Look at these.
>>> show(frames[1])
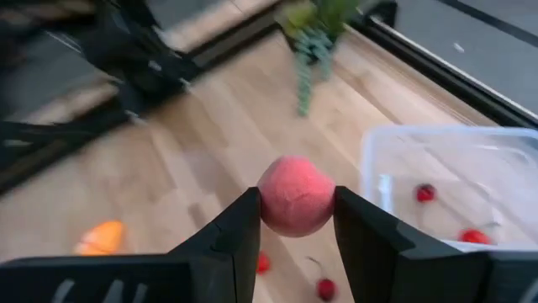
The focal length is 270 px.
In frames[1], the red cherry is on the right.
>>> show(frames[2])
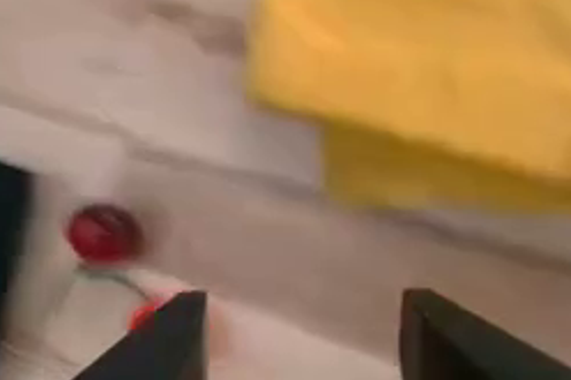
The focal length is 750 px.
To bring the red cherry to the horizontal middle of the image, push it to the right.
